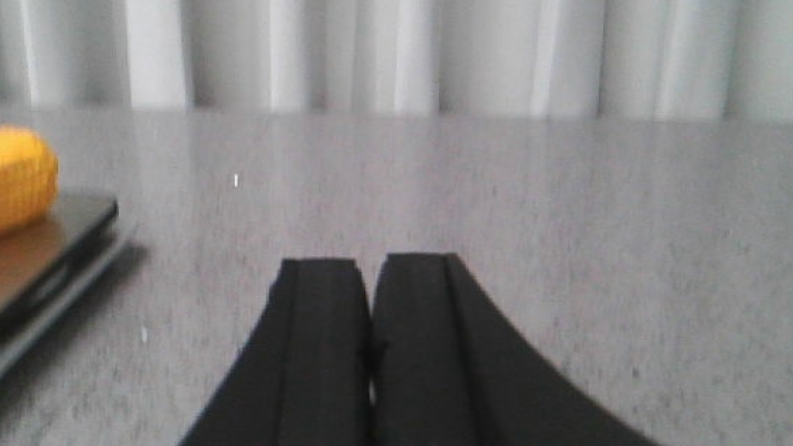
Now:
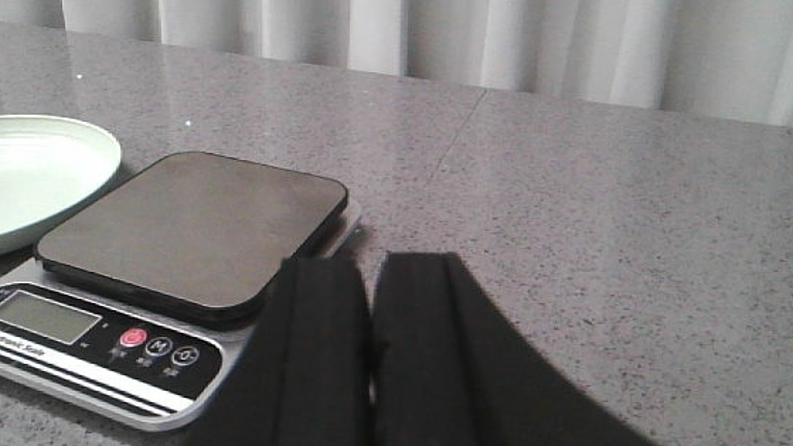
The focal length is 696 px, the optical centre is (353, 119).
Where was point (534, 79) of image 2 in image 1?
[323, 100]
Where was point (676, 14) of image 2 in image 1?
[439, 24]
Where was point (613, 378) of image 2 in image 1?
hidden
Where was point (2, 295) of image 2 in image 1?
out of view
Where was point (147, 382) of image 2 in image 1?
out of view
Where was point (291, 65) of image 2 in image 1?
[64, 110]
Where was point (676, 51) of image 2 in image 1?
[444, 59]
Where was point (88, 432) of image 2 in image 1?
out of view
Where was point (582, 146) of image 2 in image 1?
[370, 149]
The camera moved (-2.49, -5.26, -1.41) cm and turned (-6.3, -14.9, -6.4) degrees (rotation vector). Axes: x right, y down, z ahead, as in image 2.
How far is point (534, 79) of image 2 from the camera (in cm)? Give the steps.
Same point in image 1: (323, 100)
Lens distortion: small
Corrected for the turn = (323, 100) rotated by (6.3, 14.9, 6.4) degrees = (514, 28)
Parallax in y = 28 − 79 = -51 px
Pixels from centre = 28 − 119 = -91 px
Depth = (focal length × move down − pixels from centre × move ahead) ÷ parallax = (696 × (-5.26) − (-91) × (-1.41)) ÷ (-51) = (-3660.96 − 128.31) ÷ (-51) = -3789.27 ÷ (-51) = 74.3 cm
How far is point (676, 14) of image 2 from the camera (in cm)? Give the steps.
Same point in image 1: (439, 24)
Lens distortion: small
Corrected for the turn = (439, 24) rotated by (6.3, 14.9, 6.4) degrees = (653, -44)
Parallax in y = -44 − 14 = -58 px
Pixels from centre = -44 − 119 = -163 px
Depth = (focal length × move down − pixels from centre × move ahead) ÷ parallax = (696 × (-5.26) − (-163) × (-1.41)) ÷ (-58) = (-3660.96 − 229.83) ÷ (-58) = -3890.79 ÷ (-58) = 67.1 cm
